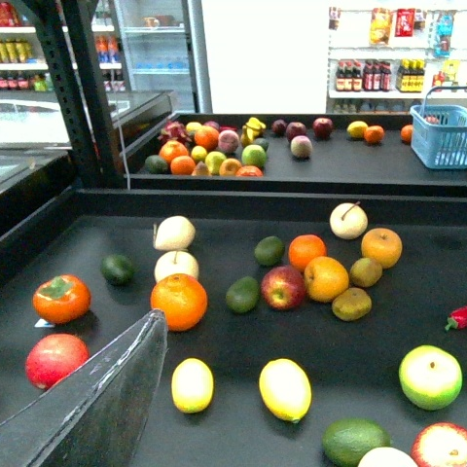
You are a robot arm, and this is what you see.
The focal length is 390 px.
Sideways distance, fingertips to the avocado @ (355, 440)?
=> right: 2.8 inches
Along the approach direction, how far is the avocado @ (355, 440) past the fingertips?
=> roughly 8.0 inches
For alignment with the avocado @ (355, 440), how much vertical motion in the tool frame does the gripper need?
=> down: 14.7 inches
